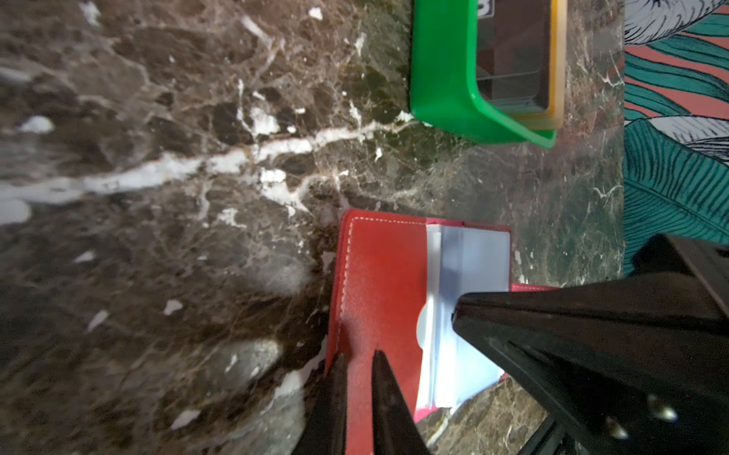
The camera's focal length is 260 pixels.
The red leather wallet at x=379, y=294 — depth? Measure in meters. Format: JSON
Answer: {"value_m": 0.121}
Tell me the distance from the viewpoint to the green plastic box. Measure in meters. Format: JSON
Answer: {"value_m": 0.112}
